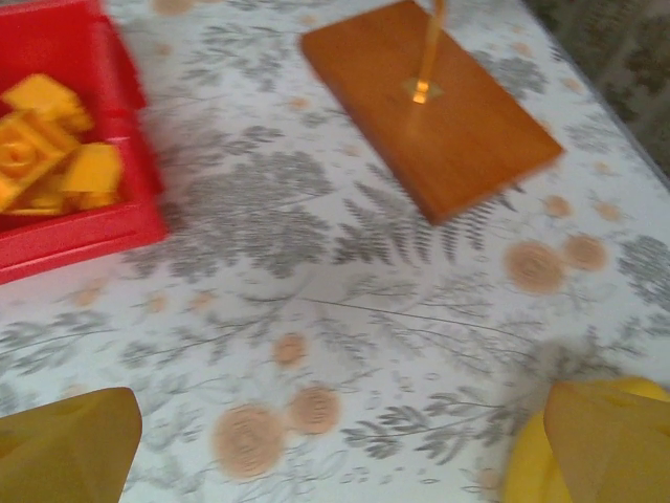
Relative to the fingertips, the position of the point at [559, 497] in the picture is lower.
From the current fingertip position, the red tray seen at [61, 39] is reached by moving 20.0cm left, 8.7cm up and 26.3cm forward.
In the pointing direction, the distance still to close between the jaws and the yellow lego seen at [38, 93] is 25.0cm.
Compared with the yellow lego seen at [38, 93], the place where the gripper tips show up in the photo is lower.
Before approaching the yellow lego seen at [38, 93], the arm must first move 21.9cm left and 5.1cm up.
